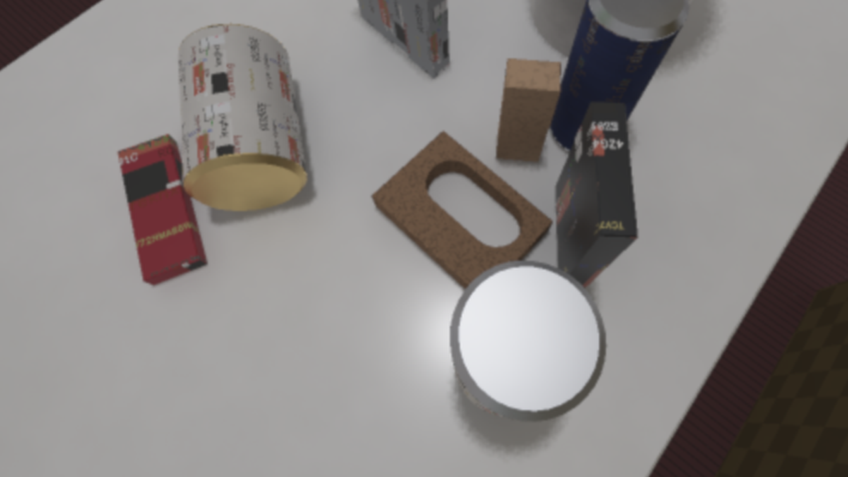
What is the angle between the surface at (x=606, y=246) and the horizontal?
~90°
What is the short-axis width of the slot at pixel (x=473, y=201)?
~3.6 centimetres
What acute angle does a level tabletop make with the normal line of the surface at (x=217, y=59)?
~88°
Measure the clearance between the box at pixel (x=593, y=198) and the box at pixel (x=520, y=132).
~2.3 centimetres
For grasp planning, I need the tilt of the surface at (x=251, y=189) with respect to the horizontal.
~90°
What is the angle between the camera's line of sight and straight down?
~19°
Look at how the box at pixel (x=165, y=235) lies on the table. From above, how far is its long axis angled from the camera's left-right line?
~68°
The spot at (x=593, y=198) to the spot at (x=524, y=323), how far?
~7.9 centimetres
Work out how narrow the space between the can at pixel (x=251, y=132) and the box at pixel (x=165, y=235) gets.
~1.9 centimetres
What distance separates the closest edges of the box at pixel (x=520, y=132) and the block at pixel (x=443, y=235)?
~1.7 centimetres
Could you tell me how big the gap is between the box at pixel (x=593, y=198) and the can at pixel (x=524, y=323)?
~2.7 centimetres
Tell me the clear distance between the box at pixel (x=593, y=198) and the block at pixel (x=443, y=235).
~0.5 centimetres
